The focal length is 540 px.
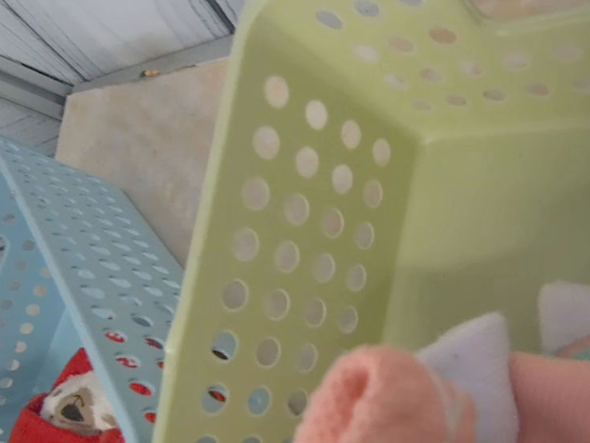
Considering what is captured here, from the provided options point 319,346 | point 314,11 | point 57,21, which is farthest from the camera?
point 57,21

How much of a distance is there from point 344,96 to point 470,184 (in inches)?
2.05

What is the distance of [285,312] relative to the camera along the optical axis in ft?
0.554

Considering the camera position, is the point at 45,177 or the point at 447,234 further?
the point at 45,177

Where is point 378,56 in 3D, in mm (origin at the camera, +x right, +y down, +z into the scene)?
(26, -44, 162)

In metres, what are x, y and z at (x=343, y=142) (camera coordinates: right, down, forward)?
(0.017, -0.023, 0.180)

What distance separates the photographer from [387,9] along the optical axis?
0.141 m

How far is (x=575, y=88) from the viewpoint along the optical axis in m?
0.146

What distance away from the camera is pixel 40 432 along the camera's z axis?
11.67 inches

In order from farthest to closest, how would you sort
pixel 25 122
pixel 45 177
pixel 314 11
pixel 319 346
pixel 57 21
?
pixel 25 122 → pixel 57 21 → pixel 45 177 → pixel 319 346 → pixel 314 11

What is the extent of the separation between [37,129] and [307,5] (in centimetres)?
47.3

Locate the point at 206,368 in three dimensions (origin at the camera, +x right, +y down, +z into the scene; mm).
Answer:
(-23, 39, 155)

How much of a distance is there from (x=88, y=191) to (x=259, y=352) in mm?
219

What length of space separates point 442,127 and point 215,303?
98 mm

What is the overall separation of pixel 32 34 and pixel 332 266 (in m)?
0.361

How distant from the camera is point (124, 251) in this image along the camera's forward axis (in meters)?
0.298

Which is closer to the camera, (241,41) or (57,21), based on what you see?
(241,41)

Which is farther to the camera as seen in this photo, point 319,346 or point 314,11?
point 319,346

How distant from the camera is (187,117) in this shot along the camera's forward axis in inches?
13.85

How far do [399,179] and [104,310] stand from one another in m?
0.126

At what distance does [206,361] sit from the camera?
0.507 feet

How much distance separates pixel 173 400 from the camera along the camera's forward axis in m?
0.150

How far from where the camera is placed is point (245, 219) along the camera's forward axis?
0.528ft
